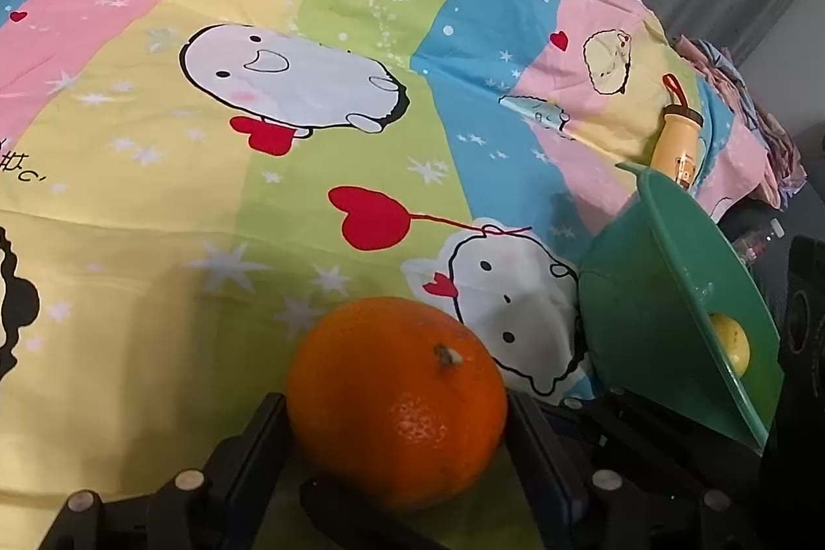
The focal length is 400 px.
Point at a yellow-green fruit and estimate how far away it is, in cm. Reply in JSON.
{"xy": [730, 333], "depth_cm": 21.9}
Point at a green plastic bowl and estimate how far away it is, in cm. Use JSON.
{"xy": [661, 268], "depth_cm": 15.0}
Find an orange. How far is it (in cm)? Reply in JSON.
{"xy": [395, 398], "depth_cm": 8.9}
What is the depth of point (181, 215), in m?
0.138
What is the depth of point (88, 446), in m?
0.083
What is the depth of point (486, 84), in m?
0.388
